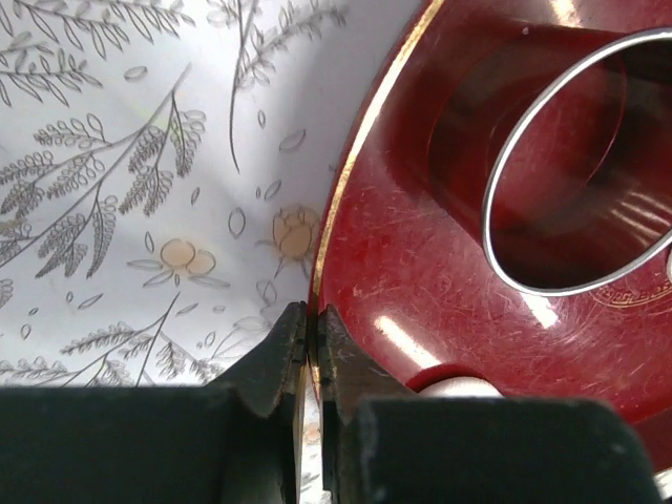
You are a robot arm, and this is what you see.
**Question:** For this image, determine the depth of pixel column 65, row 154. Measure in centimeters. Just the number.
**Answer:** 11.8

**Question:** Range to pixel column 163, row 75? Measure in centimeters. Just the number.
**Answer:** 11.4

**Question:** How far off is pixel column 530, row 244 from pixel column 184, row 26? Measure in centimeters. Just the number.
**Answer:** 11.8

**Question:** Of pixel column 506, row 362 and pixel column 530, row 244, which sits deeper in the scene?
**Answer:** pixel column 506, row 362

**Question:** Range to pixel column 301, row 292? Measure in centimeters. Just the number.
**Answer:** 16.2

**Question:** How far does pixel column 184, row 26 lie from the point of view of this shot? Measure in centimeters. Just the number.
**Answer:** 11.0

